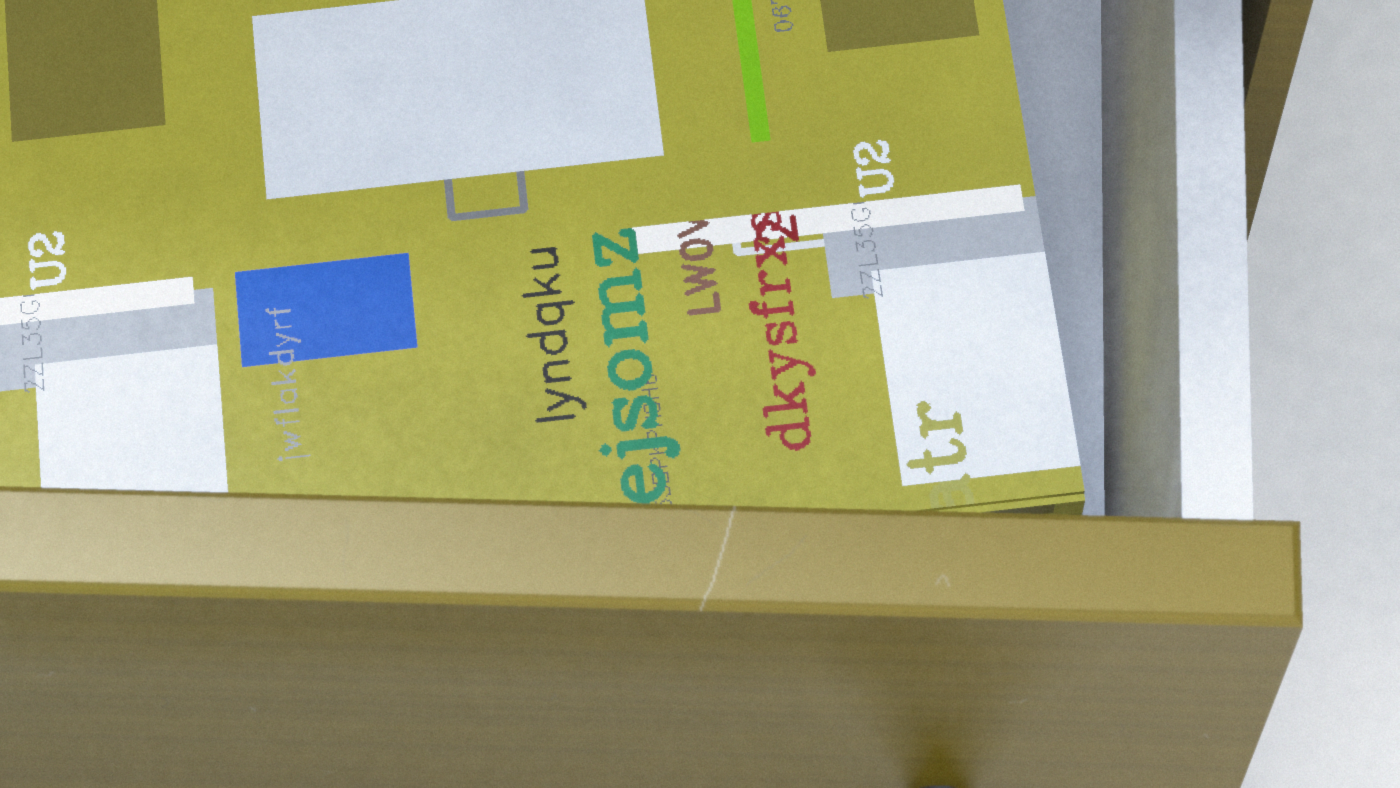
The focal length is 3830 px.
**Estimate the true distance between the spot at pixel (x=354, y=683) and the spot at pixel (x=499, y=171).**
About 0.134 m

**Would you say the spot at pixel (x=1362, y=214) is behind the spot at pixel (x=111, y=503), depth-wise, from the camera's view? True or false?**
True

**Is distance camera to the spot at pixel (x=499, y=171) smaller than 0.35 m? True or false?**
False

